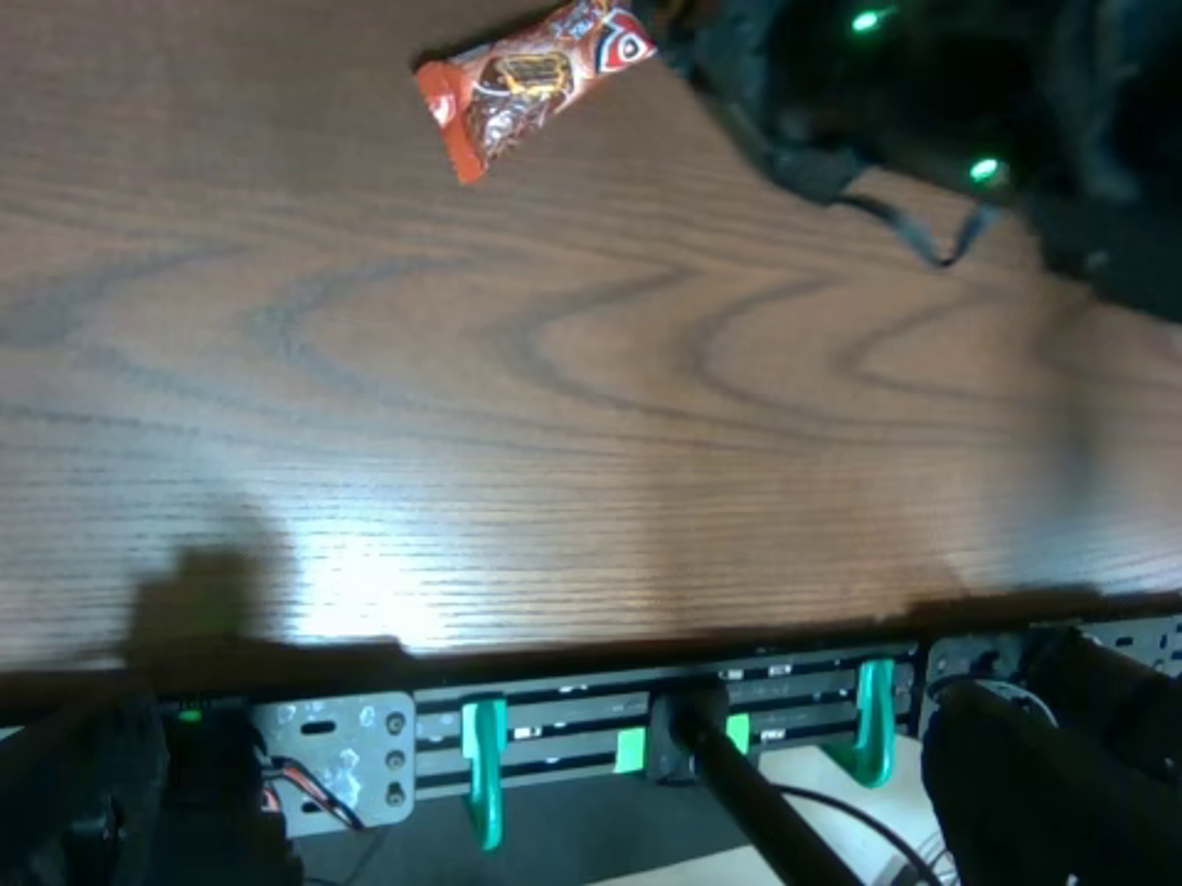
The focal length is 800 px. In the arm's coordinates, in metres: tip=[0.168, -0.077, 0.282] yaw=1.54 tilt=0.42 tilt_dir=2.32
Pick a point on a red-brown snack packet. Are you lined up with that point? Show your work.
Red-brown snack packet: pixel (506, 84)
Going straight down, the gripper lands at: (346, 417)
Error right in the image: about 0.069 m
Error up in the image: about 0.148 m
Image right, in the arm's axes = (cos(yaw), sin(yaw)) = (cos(1.54), sin(1.54)) = (0.031, 1.000)
Image up, in the arm's axes = (-sin(yaw), cos(yaw)) = (-1.000, 0.031)
Move = error right * image right + error up * image up = 0.069 * (0.031, 1.000) + 0.148 * (-1.000, 0.031) = (-0.146, 0.074) m
Target = tip + move = (0.168, -0.077) + (-0.146, 0.074) = (0.022, -0.003) m
Distance to move = sqrt((-0.146)^2 + 0.074^2) = 0.164 m
Lined up (within 0.02 m)? 0.164 >= 0.02, so no
